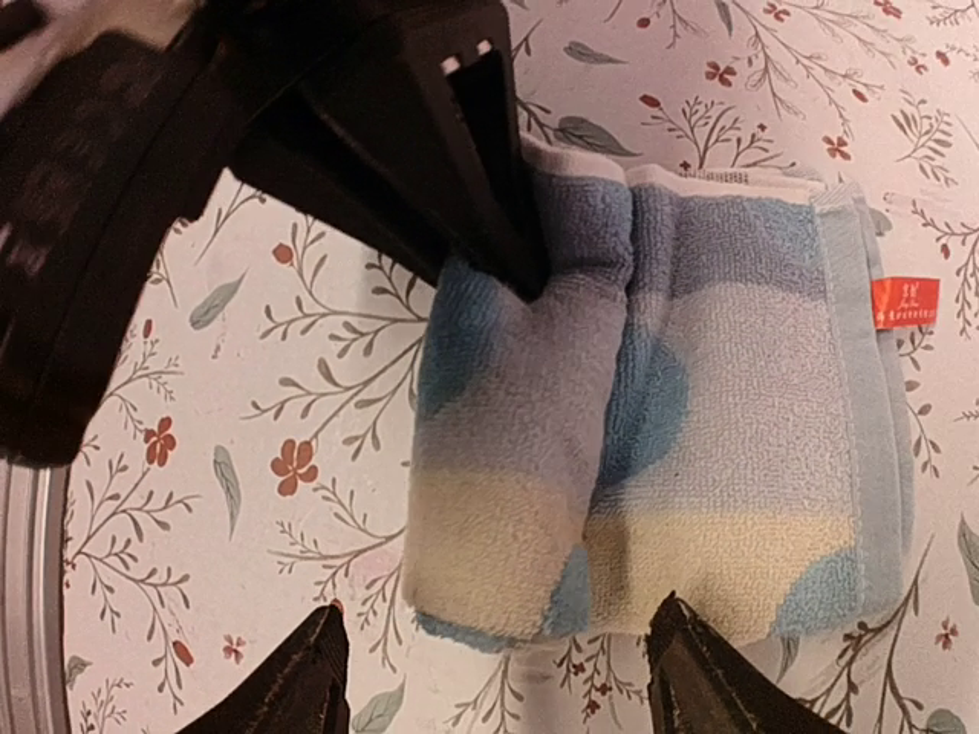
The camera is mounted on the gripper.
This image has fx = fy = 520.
left or right: which way does the small red tag go to reach the pastel towel at (x=681, y=424)? Left.
Is advancing the gripper 8 centimetres too little to take its fingertips up to the pastel towel at (x=681, y=424)? No.
Suppose the gripper extends 10 centimetres forward. Do the fingertips end up short of the point level with the small red tag? No.
Up or down in the image: which way must the pastel towel at (x=681, y=424) move to reach the small red tag? Up.
